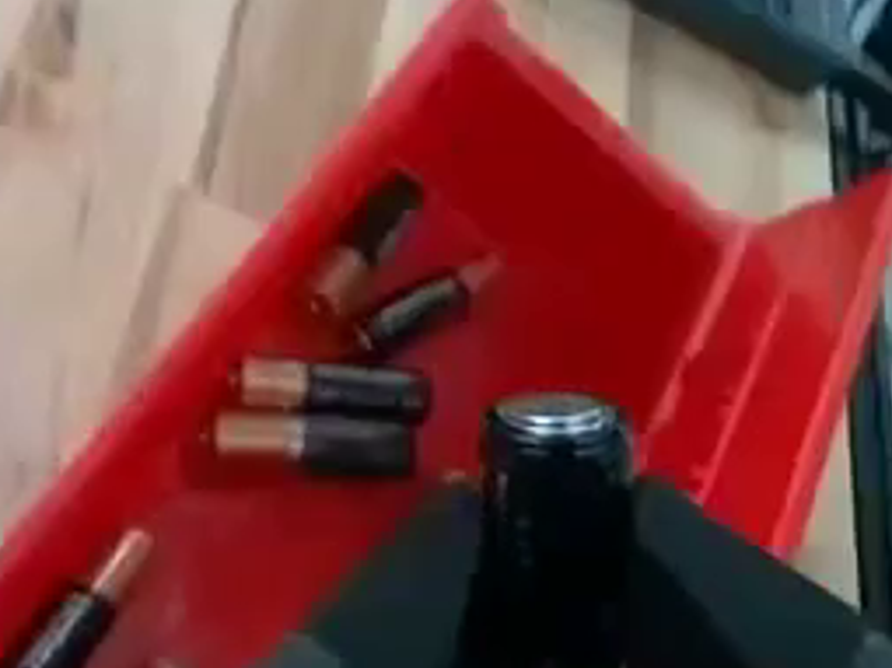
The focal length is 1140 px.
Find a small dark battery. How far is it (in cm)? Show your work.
Position in the image: (278, 382)
Edges: (235, 380), (427, 397)
Span in pixels = sqrt((427 - 235)^2 + (397 - 380)^2) = 193 px
Actual span: about 4.6 cm
Depth = focal length * actual span / span in pixels = 1140 * 4.6 / 193 = 27.2 cm
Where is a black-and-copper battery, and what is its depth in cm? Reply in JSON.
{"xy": [376, 225], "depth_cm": 28.7}
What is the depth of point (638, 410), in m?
0.302
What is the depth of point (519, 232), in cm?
31.5
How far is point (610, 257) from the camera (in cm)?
31.6
